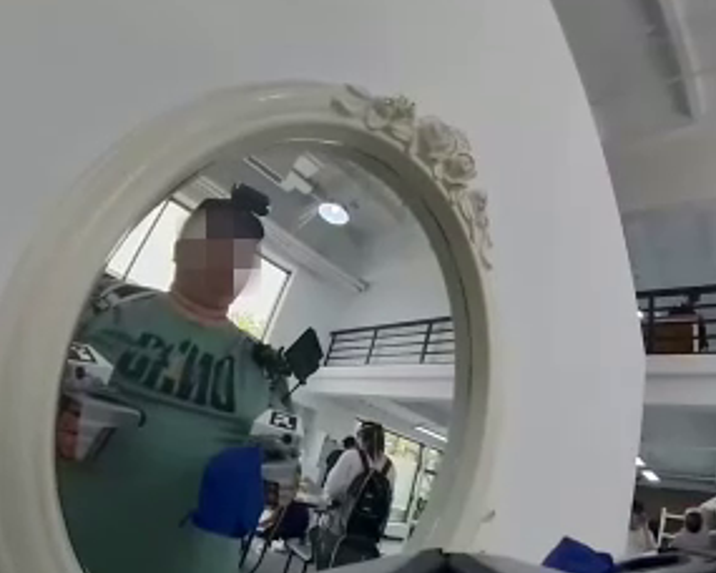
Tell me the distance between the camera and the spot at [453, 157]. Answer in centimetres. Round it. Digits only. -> 47
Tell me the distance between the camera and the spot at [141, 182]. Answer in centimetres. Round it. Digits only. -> 26
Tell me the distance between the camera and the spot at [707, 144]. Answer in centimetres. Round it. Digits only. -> 370
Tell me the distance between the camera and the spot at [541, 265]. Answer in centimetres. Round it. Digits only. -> 70
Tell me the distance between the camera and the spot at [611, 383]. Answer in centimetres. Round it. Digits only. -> 99
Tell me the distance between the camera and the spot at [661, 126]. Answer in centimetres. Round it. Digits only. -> 393
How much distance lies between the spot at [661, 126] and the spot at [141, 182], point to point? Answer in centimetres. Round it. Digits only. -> 582
